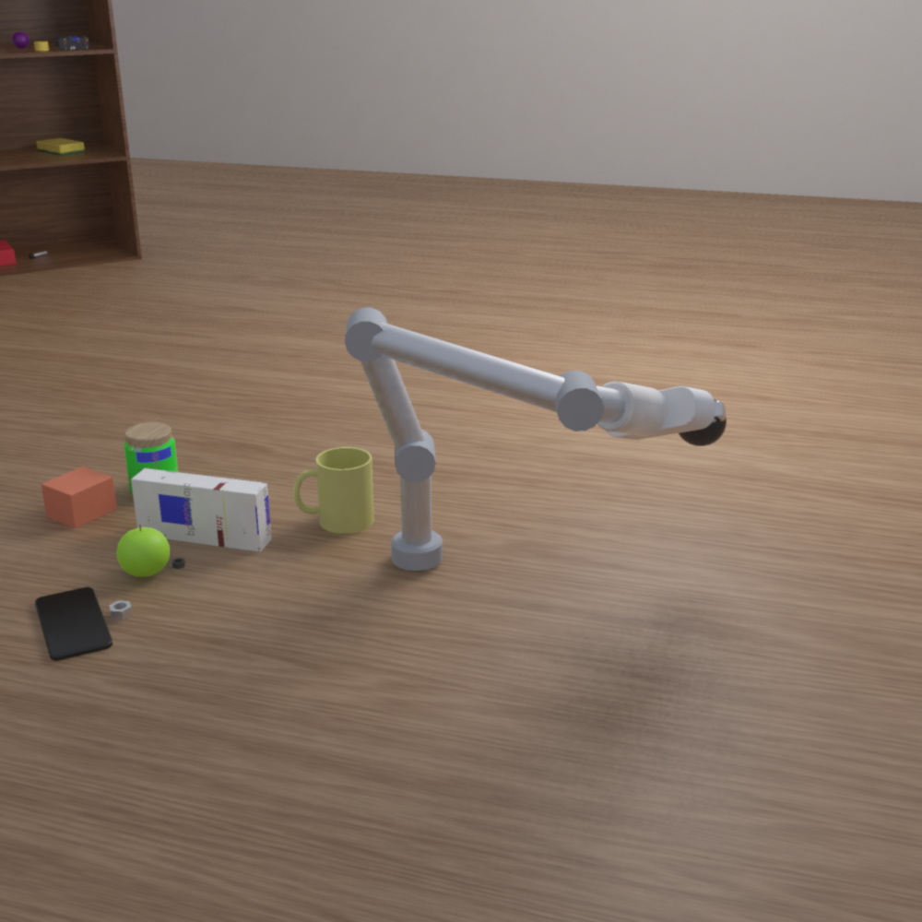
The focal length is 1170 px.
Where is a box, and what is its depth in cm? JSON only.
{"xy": [203, 509], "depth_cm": 166.8}
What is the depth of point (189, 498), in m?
1.666
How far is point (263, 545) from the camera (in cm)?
167.7
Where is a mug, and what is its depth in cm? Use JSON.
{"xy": [341, 490], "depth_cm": 169.3}
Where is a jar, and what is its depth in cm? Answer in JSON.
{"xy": [149, 449], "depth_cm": 179.1}
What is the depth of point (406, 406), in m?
1.536
